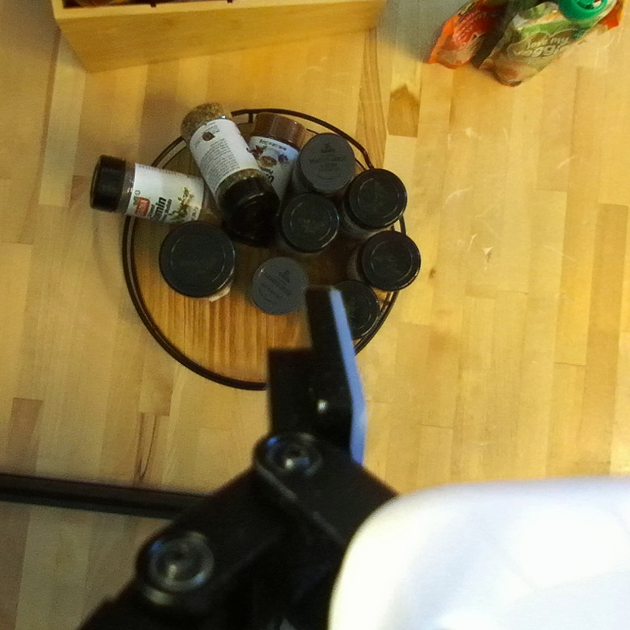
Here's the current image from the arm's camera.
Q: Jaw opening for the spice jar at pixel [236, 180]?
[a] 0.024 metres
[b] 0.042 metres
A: [b] 0.042 metres
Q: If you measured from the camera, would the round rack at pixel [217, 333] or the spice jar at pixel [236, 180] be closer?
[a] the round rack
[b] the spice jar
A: [b] the spice jar
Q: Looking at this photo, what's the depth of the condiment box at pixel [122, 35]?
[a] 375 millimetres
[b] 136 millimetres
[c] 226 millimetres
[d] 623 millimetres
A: [d] 623 millimetres
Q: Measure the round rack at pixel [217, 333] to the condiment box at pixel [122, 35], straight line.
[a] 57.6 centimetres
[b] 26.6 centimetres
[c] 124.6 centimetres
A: [b] 26.6 centimetres
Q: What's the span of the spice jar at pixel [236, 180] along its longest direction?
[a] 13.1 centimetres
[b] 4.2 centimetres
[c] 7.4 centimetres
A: [a] 13.1 centimetres
